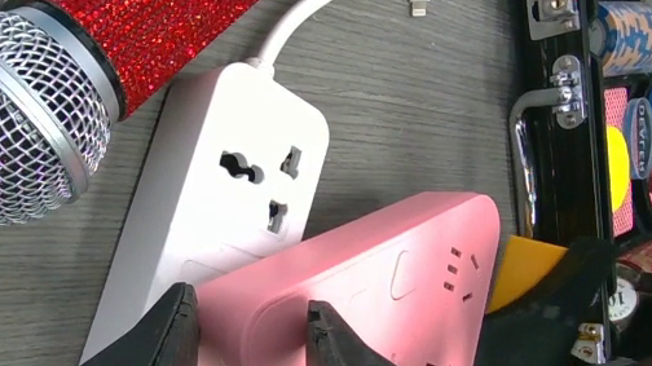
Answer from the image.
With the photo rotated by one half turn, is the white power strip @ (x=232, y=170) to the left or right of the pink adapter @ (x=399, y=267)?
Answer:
right
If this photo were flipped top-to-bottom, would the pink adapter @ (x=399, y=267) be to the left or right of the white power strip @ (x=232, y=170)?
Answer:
right
